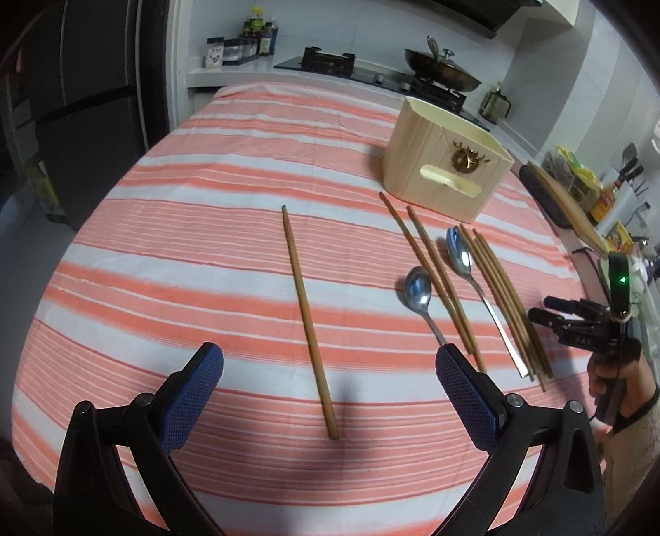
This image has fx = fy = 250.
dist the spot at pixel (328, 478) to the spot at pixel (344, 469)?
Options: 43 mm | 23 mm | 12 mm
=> 12 mm
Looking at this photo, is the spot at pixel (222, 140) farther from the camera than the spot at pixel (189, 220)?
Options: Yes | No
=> Yes
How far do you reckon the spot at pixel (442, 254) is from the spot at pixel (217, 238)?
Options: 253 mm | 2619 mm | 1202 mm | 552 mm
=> 253 mm
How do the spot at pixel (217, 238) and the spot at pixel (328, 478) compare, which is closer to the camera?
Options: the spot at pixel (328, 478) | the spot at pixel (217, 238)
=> the spot at pixel (328, 478)
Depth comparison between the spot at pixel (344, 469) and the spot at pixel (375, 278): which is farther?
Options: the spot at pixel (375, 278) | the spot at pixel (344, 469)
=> the spot at pixel (375, 278)
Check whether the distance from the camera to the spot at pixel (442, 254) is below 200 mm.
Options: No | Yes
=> No
